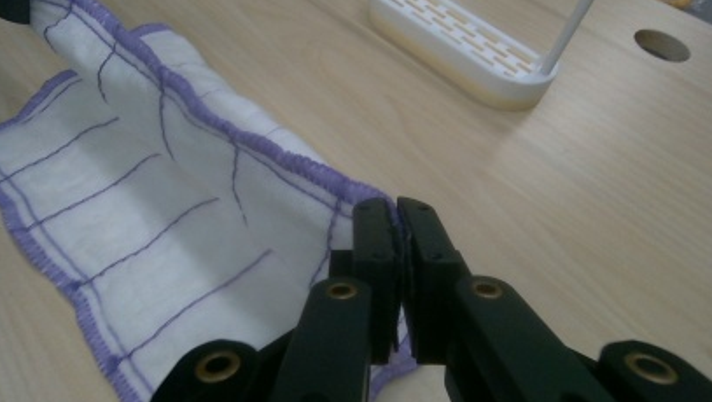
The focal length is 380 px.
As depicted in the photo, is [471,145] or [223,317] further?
[471,145]

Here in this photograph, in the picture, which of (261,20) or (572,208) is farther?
(261,20)

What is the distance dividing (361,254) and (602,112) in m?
0.289

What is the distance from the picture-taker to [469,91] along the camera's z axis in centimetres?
27.9

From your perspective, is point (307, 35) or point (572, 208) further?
point (307, 35)

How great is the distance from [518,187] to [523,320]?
0.636 feet

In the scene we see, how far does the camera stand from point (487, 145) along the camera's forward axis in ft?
0.836

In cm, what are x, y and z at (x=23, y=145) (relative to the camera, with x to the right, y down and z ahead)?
(-19.2, -3.2, 21.7)

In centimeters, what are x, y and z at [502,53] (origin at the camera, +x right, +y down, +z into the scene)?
(11.4, -11.5, 29.5)

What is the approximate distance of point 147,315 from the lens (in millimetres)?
173

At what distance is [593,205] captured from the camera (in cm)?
23.6

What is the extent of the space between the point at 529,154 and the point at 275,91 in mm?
178

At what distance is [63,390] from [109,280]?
0.048 metres

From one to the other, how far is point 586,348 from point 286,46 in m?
0.276

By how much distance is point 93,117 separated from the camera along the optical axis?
9.02 inches

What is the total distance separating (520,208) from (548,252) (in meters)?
0.030

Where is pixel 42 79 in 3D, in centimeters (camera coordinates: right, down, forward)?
(-20.8, -8.1, 25.0)

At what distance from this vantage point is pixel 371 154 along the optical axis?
0.789 ft

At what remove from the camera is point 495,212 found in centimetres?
22.5

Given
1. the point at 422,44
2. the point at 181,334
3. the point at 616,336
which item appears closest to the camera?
the point at 181,334

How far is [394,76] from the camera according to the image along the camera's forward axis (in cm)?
28.6

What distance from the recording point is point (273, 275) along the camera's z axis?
0.187 metres

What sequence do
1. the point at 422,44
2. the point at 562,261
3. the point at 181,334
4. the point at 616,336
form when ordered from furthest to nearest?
the point at 422,44 > the point at 562,261 > the point at 616,336 > the point at 181,334
